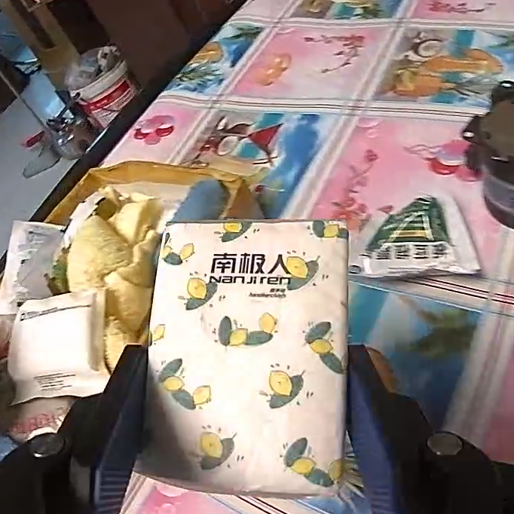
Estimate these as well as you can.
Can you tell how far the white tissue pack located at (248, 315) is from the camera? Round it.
Approx. 11 centimeters
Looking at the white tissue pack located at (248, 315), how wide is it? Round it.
Approx. 5 centimeters
